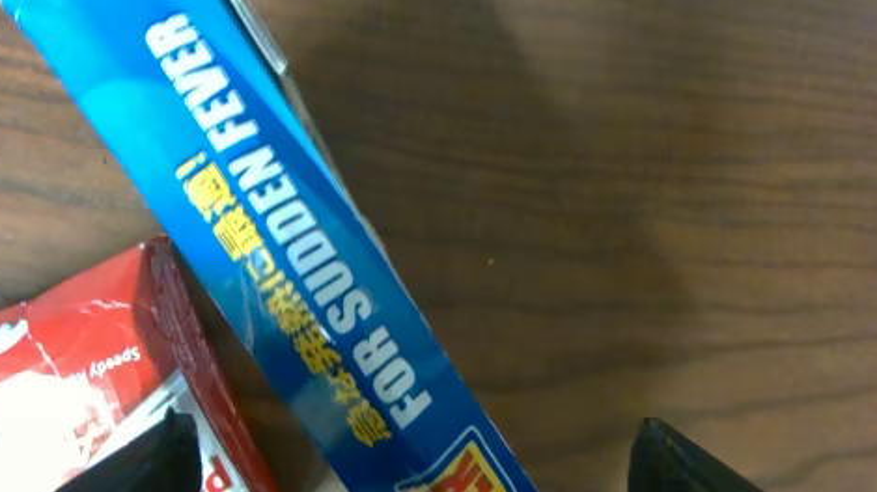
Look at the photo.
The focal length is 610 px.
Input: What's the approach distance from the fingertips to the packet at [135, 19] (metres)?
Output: 0.008 metres
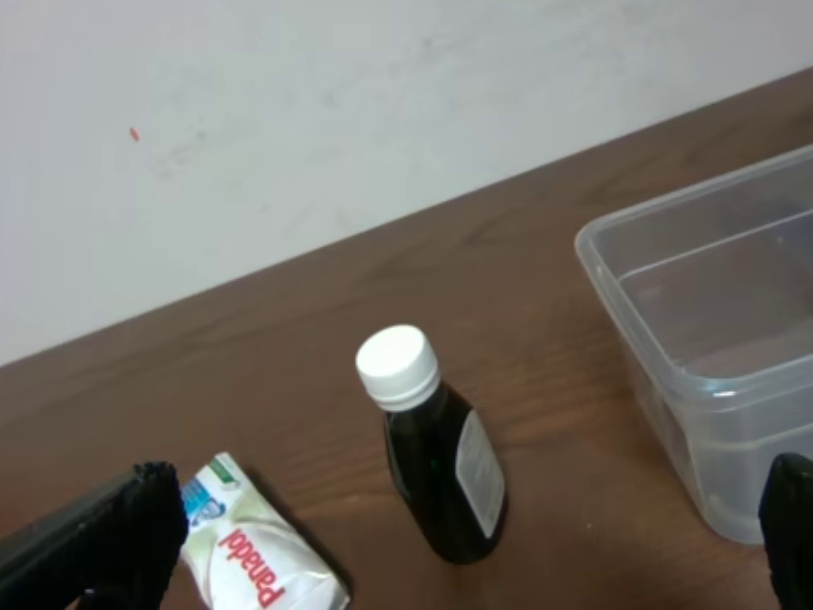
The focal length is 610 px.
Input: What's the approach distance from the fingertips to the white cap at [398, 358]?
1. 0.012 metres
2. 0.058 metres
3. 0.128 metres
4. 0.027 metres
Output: 3. 0.128 metres
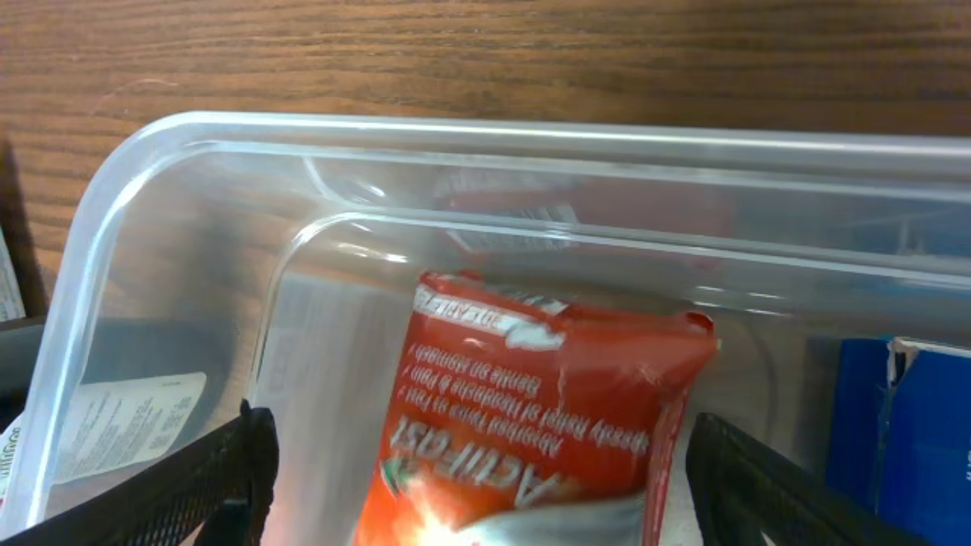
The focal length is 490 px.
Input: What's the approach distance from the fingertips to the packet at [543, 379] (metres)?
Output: 0.008 metres
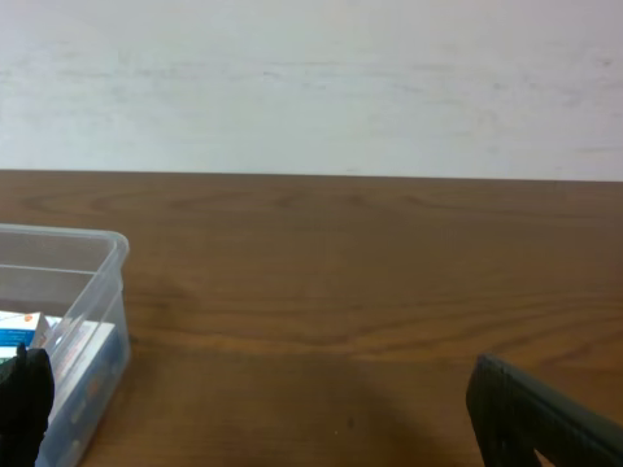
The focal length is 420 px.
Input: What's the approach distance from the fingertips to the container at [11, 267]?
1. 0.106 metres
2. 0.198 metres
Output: 2. 0.198 metres
